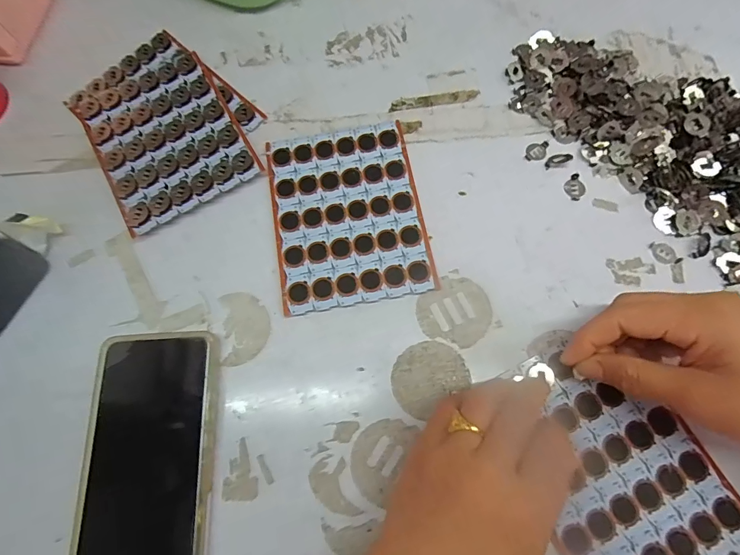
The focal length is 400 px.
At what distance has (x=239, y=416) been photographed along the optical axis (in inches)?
10.83

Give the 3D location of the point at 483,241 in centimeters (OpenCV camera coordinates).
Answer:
(9.1, -2.8, 31.7)

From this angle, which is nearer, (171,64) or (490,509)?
(490,509)

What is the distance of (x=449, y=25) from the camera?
1.254 feet

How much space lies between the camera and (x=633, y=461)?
26.0 centimetres

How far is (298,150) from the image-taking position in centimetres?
33.9

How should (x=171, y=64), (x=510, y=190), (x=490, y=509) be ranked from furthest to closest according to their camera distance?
(x=171, y=64) → (x=510, y=190) → (x=490, y=509)

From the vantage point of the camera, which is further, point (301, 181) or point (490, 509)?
point (301, 181)

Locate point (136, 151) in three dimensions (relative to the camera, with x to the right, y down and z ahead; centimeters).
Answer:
(-19.7, -10.6, 33.7)

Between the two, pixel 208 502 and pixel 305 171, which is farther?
pixel 305 171

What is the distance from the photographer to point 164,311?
304 mm

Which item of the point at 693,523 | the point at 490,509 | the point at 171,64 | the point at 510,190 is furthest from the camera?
the point at 171,64

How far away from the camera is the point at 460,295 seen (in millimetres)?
298

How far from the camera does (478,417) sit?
226mm

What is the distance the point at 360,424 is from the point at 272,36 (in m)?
0.365

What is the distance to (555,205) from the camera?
0.322m

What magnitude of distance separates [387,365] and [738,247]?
0.274 meters

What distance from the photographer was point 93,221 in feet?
1.075

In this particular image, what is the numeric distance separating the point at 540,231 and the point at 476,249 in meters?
0.054

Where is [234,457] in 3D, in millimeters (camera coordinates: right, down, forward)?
(-92, 122, 270)

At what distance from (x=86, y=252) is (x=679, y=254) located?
0.466 metres

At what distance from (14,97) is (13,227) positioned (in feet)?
0.560

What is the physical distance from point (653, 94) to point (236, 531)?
1.480 ft
